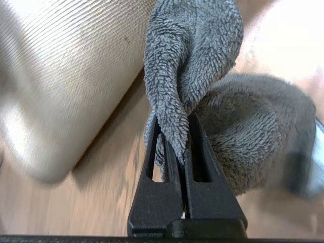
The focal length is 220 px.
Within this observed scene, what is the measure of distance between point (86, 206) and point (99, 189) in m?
0.066

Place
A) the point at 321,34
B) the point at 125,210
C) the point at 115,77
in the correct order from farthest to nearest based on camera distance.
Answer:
the point at 125,210
the point at 115,77
the point at 321,34

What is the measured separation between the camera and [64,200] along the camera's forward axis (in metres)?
0.513

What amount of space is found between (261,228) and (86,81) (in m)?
0.276

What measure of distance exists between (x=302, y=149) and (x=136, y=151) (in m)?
0.229

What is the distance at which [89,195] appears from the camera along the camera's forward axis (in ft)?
1.466

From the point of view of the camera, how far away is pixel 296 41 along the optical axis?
21.2 centimetres

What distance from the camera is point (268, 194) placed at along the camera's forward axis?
240 mm

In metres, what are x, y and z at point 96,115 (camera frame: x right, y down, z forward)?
(-0.099, -0.008, 0.327)

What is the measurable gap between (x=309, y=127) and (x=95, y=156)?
0.354 metres

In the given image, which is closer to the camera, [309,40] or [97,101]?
[309,40]

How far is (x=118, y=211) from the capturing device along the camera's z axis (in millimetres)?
393

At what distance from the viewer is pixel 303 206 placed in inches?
8.73

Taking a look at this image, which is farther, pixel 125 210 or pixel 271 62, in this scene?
pixel 125 210

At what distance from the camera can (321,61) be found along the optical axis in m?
0.201

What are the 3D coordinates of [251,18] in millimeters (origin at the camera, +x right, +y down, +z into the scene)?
(96, -110, 234)

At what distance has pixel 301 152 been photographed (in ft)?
0.708
